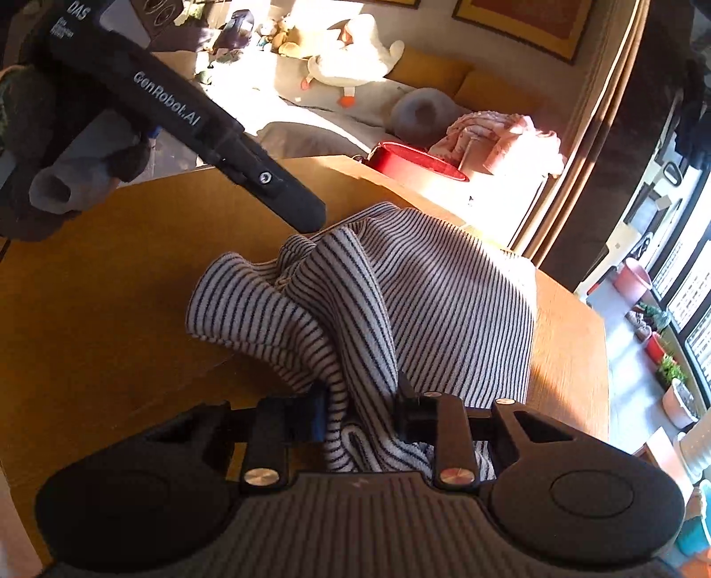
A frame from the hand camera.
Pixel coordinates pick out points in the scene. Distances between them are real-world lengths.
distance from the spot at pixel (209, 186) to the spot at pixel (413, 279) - 0.268m
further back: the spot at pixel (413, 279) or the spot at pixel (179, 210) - the spot at pixel (179, 210)
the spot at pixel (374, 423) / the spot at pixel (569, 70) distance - 1.845m
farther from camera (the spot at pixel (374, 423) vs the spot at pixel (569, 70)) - the spot at pixel (569, 70)
